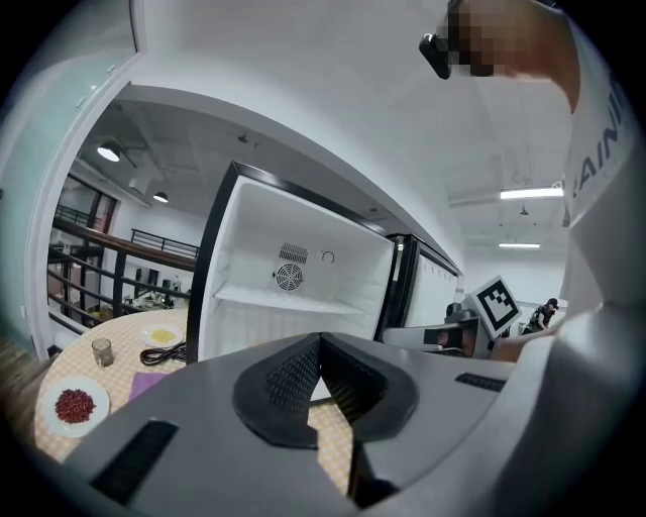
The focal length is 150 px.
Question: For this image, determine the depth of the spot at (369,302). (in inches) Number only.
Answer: 14.4

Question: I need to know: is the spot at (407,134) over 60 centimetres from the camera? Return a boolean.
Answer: True

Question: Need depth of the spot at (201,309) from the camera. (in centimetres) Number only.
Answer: 17.7

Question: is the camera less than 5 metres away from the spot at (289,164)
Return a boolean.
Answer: True

